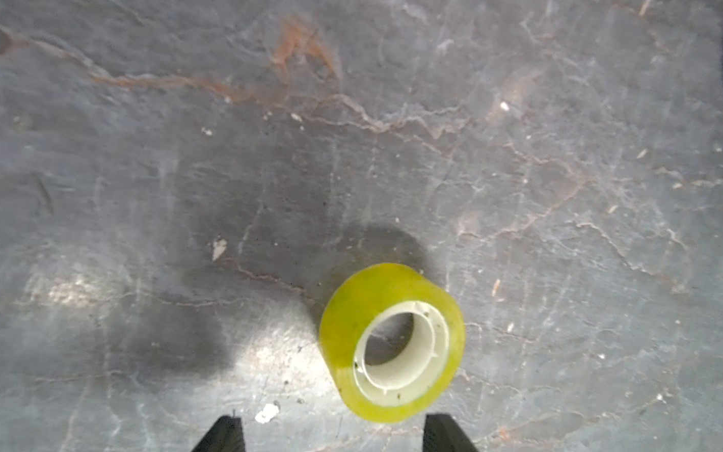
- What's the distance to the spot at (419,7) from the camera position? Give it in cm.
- The camera's distance to the spot at (419,7) comes out to 11.0 cm.
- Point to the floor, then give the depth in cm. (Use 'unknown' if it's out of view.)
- (100,159), 8.3 cm
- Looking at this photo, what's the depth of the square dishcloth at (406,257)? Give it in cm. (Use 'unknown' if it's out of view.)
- unknown
